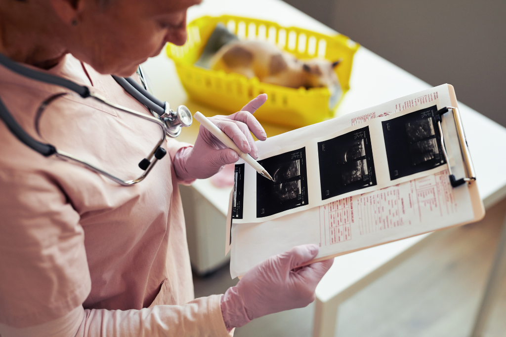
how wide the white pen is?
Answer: 1.0 centimeters
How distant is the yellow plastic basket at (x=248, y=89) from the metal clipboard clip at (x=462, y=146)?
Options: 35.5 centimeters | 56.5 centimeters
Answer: 56.5 centimeters
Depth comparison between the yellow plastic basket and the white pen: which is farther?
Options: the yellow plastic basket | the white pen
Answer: the yellow plastic basket
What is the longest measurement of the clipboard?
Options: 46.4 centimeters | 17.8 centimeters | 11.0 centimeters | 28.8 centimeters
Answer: 28.8 centimeters
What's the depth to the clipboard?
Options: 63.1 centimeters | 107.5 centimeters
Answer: 63.1 centimeters
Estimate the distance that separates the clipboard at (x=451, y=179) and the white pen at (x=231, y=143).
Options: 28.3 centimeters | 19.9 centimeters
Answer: 28.3 centimeters
